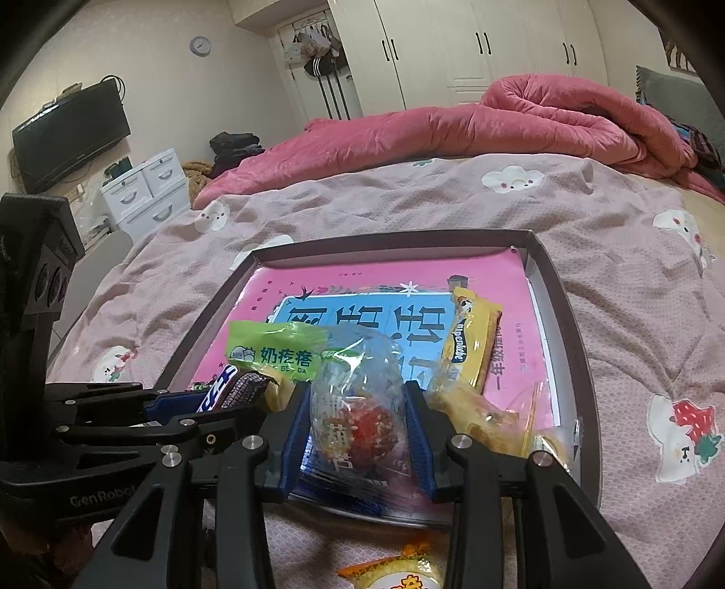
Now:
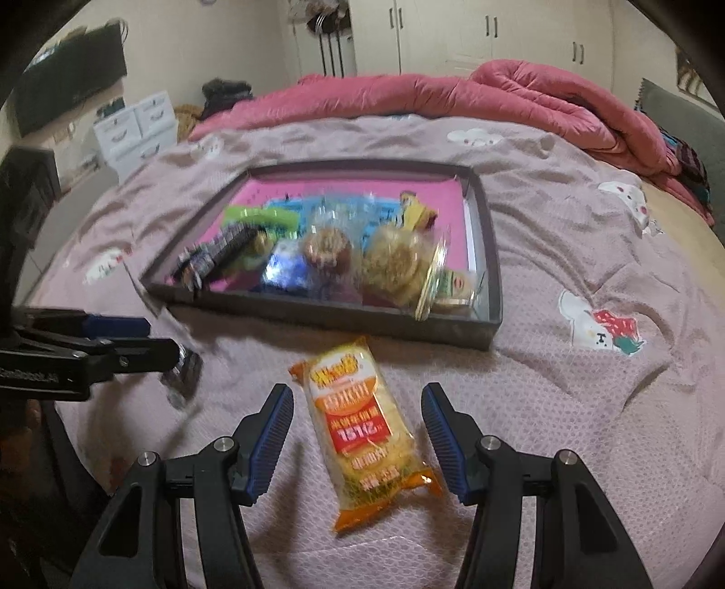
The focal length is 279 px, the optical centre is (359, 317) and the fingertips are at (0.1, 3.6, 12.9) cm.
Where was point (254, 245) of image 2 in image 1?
[266, 400]
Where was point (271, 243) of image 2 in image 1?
[289, 385]
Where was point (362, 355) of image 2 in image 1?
[427, 578]
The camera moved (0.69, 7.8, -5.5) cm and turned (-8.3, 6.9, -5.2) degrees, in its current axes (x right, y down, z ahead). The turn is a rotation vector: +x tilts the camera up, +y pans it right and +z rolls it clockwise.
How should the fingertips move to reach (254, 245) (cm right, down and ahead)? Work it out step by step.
In image 1: (266, 400)
Lens distortion: too large to triangulate
Depth ~ 20.7 cm
Right of the camera ~ -8.4 cm
Down from the camera ~ -5.8 cm
Offset = (right, down, depth) - fingertips = (-8.4, -5.8, 20.7) - (0.1, 3.6, 12.9) = (-8.5, -9.4, 7.8) cm
Between the fingers? no
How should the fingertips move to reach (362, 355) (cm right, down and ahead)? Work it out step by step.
In image 1: (427, 578)
Lens distortion: too large to triangulate
Depth ~ 15.0 cm
Right of the camera = (x - centre x) * depth / focal length = (362 - 359) * 15.0 / 279 = 0.2 cm
Down from the camera = (y - centre y) * depth / focal length = (355 - 317) * 15.0 / 279 = 2.0 cm
Offset = (right, down, depth) - fingertips = (0.2, 2.0, 15.0) - (0.1, 3.6, 12.9) = (0.1, -1.6, 2.1) cm
Between the fingers? no
